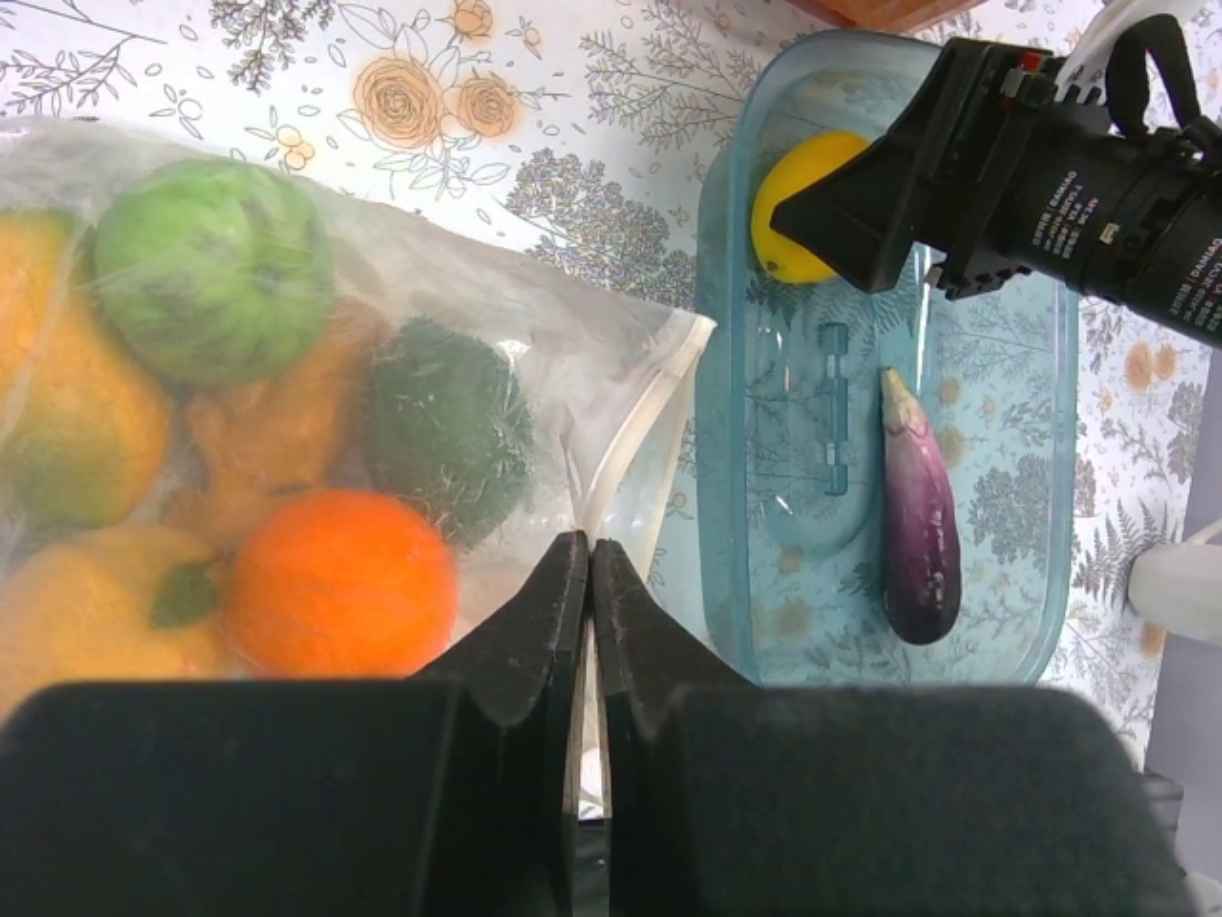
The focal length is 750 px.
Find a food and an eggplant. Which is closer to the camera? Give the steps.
Food: at (214, 249), depth ≈ 26.9 cm
Eggplant: at (923, 593), depth ≈ 45.6 cm
Compare the depths: 26.9 < 45.6
Closer: food
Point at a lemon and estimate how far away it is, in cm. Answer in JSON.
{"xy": [816, 157], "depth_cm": 37.5}
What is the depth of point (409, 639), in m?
0.244
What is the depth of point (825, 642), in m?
0.472
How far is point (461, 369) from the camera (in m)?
0.322
